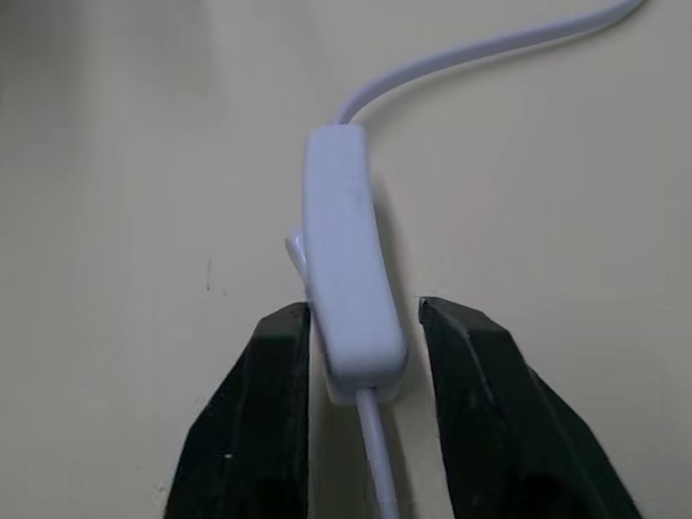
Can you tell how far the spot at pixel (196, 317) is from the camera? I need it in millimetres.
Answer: 124
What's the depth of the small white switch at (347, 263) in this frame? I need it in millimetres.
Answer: 95
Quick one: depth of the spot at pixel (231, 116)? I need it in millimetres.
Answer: 155
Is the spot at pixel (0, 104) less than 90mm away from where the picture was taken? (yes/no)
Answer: no
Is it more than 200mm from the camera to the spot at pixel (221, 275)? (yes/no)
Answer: no
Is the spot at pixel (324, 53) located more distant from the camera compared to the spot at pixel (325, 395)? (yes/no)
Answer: yes
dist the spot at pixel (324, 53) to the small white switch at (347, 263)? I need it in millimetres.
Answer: 97
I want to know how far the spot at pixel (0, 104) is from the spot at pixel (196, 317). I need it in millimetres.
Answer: 106
